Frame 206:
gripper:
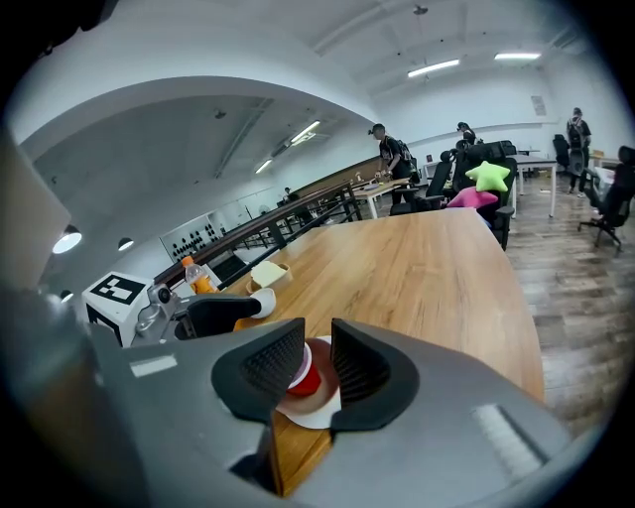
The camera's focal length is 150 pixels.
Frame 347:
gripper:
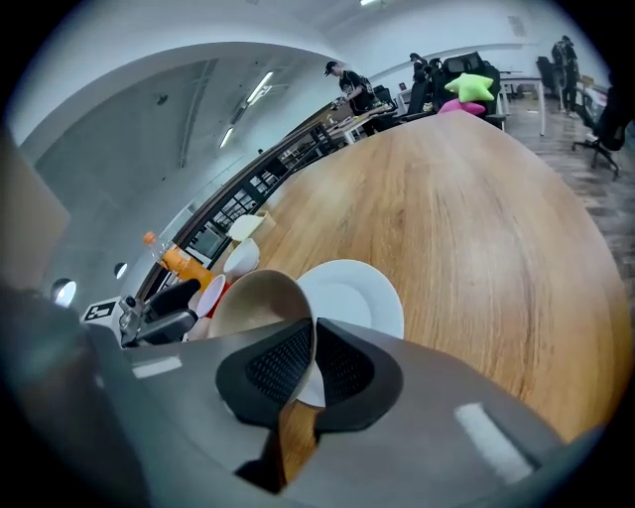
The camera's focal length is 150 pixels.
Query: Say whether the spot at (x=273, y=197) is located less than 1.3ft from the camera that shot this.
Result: no
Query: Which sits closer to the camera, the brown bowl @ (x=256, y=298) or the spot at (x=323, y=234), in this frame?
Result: brown bowl @ (x=256, y=298)
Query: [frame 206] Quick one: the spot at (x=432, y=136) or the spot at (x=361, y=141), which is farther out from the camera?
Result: spot at (x=361, y=141)
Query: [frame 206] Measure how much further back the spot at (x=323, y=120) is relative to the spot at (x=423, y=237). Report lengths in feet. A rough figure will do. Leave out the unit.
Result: 12
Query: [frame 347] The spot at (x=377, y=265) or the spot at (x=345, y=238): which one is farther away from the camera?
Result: spot at (x=345, y=238)
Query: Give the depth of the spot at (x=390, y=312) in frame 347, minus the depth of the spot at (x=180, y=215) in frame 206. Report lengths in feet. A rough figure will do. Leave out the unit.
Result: -14
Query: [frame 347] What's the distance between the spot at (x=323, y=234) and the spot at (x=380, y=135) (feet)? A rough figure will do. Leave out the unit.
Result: 2
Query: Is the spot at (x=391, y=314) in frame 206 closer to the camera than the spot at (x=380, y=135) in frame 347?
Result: yes
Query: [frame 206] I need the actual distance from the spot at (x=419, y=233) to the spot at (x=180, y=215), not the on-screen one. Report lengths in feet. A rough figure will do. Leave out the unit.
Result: 23
